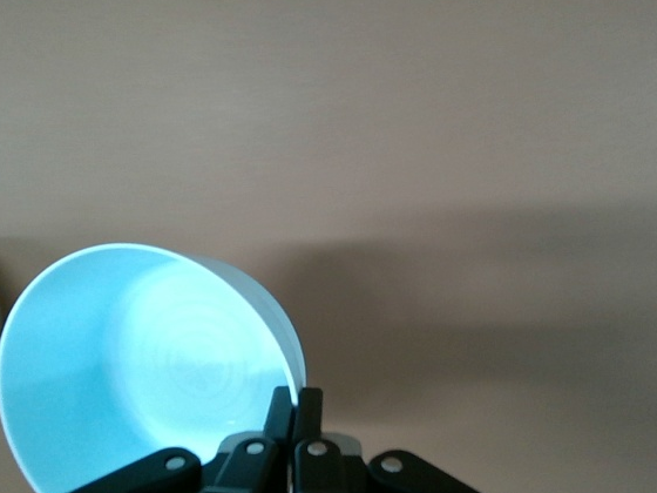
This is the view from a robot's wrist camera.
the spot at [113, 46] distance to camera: 279 mm.
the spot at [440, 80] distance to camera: 252 mm.
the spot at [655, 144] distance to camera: 237 mm.
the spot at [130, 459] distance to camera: 186 mm.
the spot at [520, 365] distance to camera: 266 mm.
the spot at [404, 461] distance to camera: 108 mm.
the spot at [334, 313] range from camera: 284 mm.
